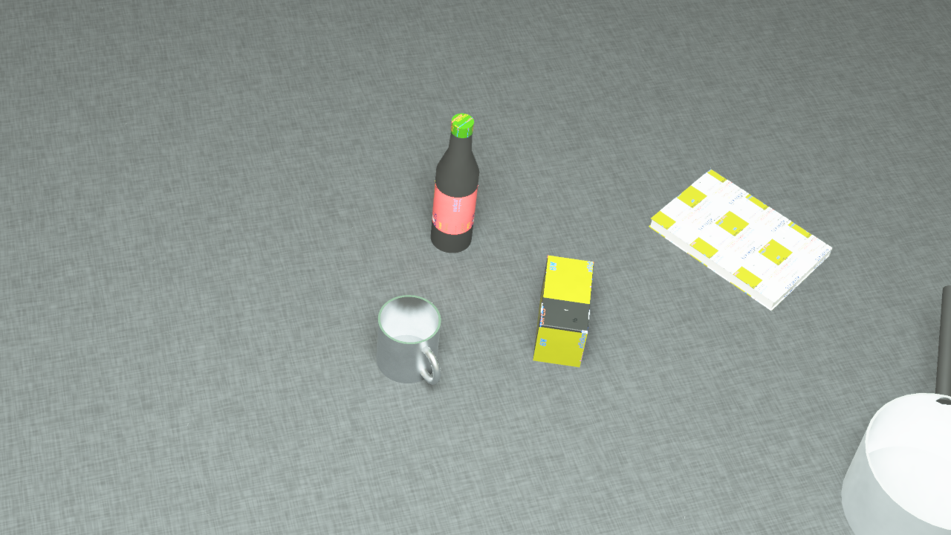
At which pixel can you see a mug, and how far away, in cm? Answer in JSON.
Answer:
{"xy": [409, 327], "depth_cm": 186.3}

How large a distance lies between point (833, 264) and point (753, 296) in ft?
0.49

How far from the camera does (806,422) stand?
183.8cm

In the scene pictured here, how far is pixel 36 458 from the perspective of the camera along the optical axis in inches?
67.18

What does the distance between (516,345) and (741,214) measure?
428 mm

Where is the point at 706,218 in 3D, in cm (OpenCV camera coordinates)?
(34.3, -7.2, 204.8)

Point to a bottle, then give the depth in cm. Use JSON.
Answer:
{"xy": [455, 189], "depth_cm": 188.9}

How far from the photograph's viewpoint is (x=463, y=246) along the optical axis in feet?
6.51

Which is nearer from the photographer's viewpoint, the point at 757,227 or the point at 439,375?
the point at 439,375

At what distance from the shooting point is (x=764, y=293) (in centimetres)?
196.0

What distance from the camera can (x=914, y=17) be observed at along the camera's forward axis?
2445 millimetres

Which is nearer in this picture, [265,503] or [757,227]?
[265,503]

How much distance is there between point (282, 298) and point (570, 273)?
0.40 m

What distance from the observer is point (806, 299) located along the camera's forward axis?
1.98 metres

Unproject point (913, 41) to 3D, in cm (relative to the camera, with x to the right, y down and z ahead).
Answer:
(76.4, -39.4, 240.0)

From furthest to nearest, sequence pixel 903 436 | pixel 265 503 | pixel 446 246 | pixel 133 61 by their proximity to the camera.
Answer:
1. pixel 133 61
2. pixel 446 246
3. pixel 903 436
4. pixel 265 503

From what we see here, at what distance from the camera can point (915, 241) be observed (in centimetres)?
207.8

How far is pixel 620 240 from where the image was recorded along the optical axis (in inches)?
79.92

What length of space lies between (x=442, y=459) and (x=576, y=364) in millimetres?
239
